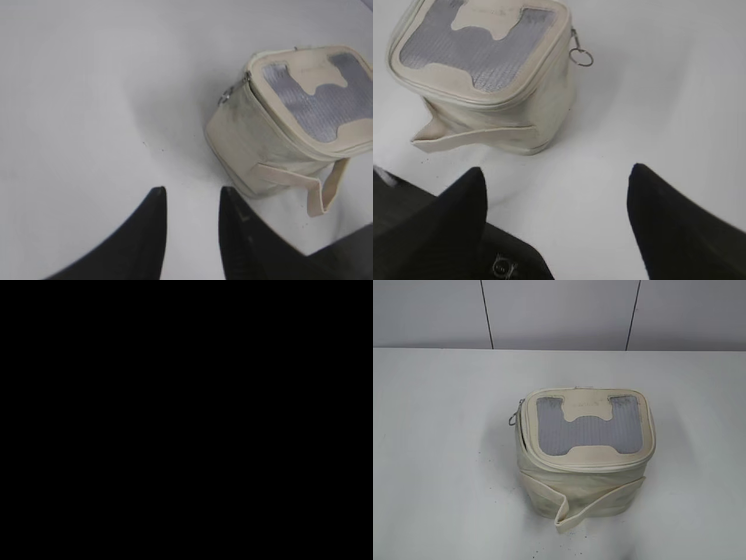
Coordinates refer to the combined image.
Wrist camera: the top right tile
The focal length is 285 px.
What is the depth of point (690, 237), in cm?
7.1
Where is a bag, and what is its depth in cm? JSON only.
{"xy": [519, 111], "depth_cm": 26.3}
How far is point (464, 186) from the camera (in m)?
0.10
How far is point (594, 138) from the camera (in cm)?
36.5
